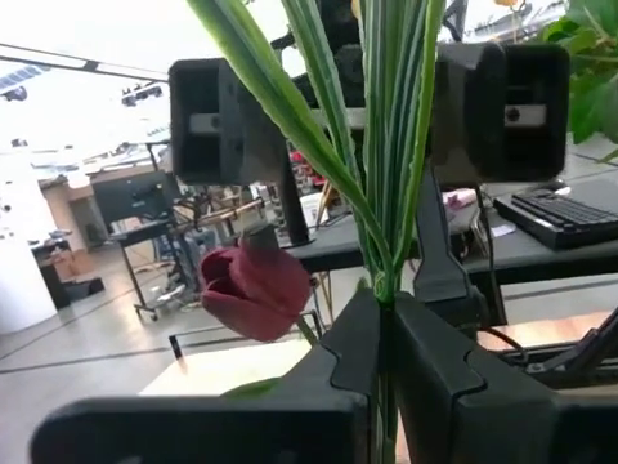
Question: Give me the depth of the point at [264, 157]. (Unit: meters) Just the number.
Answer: 0.18

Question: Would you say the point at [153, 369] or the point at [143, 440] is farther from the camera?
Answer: point at [153, 369]

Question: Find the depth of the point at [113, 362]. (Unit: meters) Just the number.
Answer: 3.37

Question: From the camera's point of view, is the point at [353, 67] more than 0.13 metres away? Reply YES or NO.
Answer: YES.

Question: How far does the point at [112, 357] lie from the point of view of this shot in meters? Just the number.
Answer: 3.51

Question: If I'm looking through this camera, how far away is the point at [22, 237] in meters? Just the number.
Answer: 4.90

